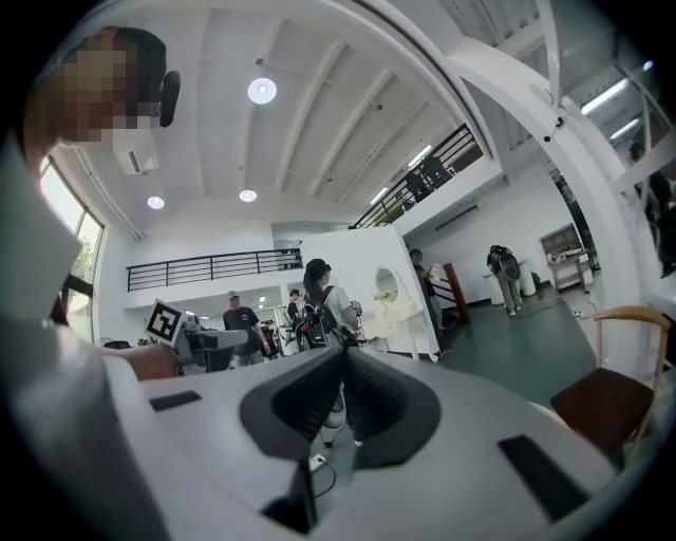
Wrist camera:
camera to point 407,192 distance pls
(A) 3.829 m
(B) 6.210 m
(A)
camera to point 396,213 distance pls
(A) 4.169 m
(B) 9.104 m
(A)
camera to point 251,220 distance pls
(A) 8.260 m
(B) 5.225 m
(B)
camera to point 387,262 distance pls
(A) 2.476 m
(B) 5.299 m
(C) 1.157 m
(A)
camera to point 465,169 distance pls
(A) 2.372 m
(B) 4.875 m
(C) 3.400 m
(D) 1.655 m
(A)
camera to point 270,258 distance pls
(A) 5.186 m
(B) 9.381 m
(A)
